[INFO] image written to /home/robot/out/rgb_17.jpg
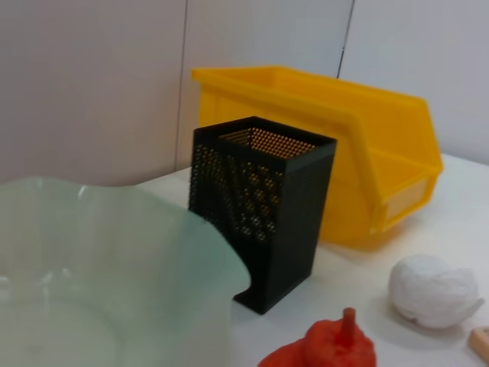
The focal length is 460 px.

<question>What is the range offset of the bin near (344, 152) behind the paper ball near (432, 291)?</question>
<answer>About 2.6 inches</answer>
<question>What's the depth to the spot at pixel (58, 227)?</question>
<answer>About 12.1 inches</answer>
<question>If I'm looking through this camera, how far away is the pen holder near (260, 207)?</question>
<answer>About 11.2 inches</answer>
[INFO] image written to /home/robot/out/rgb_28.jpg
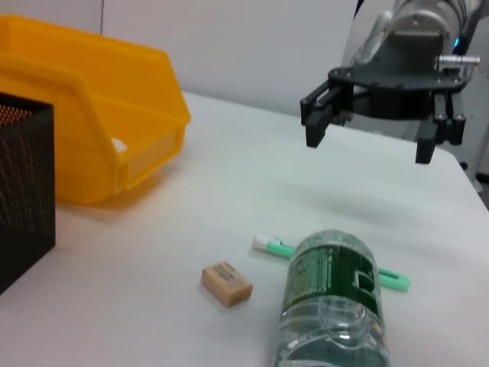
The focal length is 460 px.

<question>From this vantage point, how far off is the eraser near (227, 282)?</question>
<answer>About 12.7 inches</answer>
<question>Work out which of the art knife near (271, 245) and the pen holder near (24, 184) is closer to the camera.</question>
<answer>The pen holder</answer>
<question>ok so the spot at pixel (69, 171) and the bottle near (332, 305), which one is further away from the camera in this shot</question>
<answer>The spot at pixel (69, 171)</answer>
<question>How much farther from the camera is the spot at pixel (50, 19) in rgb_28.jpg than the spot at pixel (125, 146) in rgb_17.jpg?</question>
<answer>12.4 inches</answer>
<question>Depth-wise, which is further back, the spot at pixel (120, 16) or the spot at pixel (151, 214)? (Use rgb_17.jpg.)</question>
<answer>The spot at pixel (120, 16)</answer>
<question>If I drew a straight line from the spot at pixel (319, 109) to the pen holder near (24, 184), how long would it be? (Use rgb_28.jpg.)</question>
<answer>About 8.8 inches</answer>
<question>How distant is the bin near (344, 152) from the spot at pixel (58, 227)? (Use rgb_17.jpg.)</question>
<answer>About 8.6 inches</answer>
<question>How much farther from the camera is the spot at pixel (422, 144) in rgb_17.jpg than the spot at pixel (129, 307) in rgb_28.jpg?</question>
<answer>6.0 inches</answer>
